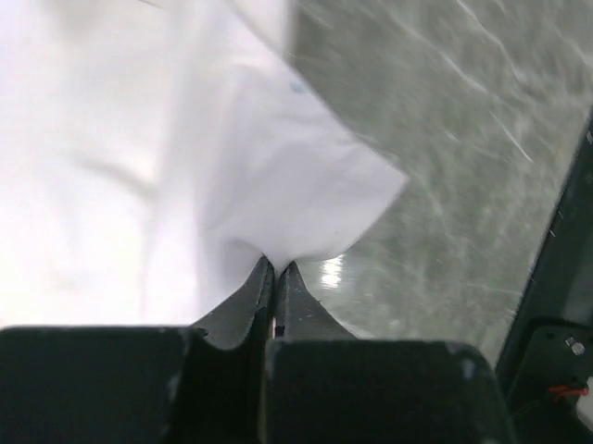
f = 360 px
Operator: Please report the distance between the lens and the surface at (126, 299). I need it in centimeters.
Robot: 26.4 centimeters
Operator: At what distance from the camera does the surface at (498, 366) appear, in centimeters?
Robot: 31.7 centimeters
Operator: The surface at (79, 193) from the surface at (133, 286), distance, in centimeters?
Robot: 7.4 centimeters
